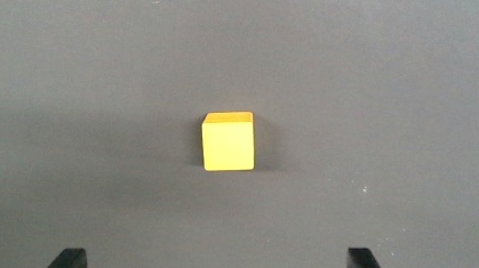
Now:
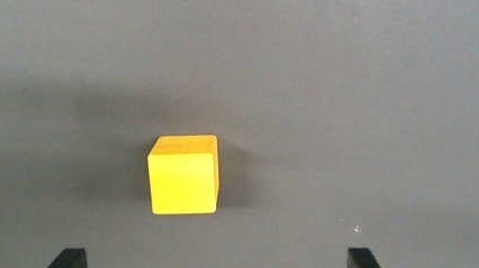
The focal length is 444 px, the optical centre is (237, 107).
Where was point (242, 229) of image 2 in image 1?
[273, 189]
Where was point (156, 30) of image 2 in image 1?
[206, 30]
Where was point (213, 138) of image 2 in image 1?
[250, 114]
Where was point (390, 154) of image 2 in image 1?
[391, 127]
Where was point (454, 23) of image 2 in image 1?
[439, 22]
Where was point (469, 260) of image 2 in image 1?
[458, 216]
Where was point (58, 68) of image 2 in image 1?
[130, 60]
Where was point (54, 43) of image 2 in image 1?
[128, 41]
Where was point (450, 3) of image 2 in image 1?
[436, 7]
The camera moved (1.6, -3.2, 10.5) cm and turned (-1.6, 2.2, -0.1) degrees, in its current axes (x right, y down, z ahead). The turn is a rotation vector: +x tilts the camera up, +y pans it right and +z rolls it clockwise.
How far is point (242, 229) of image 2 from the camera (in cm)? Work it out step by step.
In image 1: (273, 189)
Lens distortion: small
Corrected for the turn = (273, 189) rotated by (1.6, -2.2, 0.1) degrees = (256, 176)
Parallax in y = 176 - 229 = -53 px
Pixels from centre = 176 - 107 = 69 px
Depth = (focal length * move down - pixels from centre * move ahead) / parallax = (444 * (-3.2) - 69 * 10.5) / (-53) = (-1420.8 - 724.5) / (-53) = -2145.3 / (-53) = 40.5 cm
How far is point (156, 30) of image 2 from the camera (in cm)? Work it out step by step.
In image 1: (206, 30)
Lens distortion: small
Corrected for the turn = (206, 30) rotated by (1.6, -2.2, 0.1) degrees = (189, 17)
Parallax in x = 189 - 156 = 33 px
Pixels from centre = 189 - 237 = -48 px
Depth = (focal length * move right - pixels from centre * move ahead) / parallax = (444 * 1.6 - (-48) * 10.5) / 33 = (710.4 - (-504)) / 33 = 1214.4 / 33 = 36.8 cm
